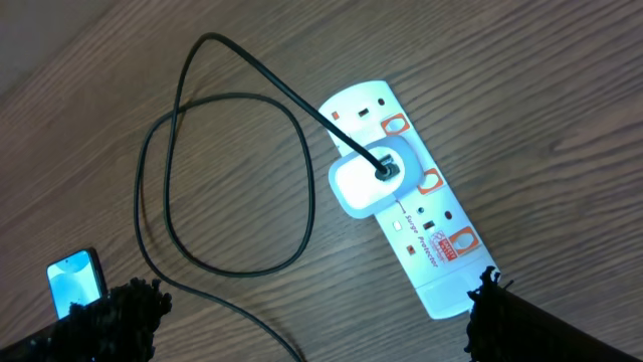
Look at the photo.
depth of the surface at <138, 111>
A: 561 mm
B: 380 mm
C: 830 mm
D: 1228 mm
B
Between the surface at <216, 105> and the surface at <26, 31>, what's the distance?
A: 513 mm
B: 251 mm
B
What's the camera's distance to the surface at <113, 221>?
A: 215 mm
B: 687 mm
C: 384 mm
C
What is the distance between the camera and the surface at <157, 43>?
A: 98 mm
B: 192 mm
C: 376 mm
C
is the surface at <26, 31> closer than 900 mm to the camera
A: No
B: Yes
B
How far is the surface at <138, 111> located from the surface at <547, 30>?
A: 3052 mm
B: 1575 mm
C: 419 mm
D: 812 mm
C
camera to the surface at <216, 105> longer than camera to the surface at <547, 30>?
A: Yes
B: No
A
